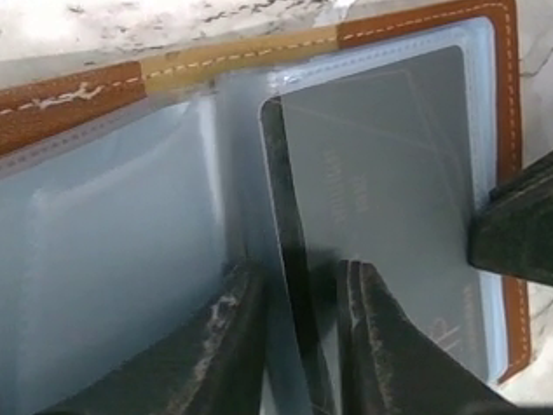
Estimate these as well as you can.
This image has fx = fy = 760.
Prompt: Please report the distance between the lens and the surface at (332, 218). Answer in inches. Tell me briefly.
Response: 6.0 inches, roughly.

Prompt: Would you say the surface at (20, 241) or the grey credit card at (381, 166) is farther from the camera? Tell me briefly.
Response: That would be the grey credit card at (381, 166).

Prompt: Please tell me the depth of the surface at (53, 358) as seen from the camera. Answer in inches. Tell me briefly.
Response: Somewhere near 5.2 inches.

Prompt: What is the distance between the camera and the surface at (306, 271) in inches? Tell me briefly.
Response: Around 6.0 inches.

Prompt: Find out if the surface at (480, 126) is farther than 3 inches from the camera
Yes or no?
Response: Yes

